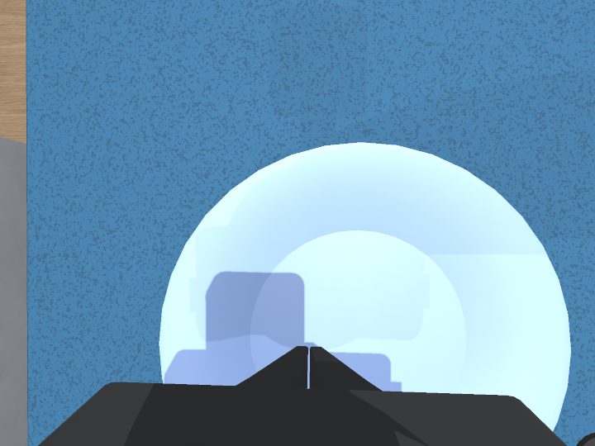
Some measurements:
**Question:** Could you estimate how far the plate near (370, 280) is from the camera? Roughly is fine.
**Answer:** The camera is 19 centimeters from the plate near (370, 280).

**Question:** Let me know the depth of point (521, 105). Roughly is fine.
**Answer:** Its depth is about 19 centimeters.

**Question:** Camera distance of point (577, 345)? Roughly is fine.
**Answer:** 19 centimeters, roughly.

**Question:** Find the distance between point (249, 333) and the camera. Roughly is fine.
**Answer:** 19 centimeters, roughly.

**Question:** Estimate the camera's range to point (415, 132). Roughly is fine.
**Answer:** 19 centimeters from the camera.

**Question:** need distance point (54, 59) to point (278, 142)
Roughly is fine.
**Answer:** That's roughly 12 centimeters.

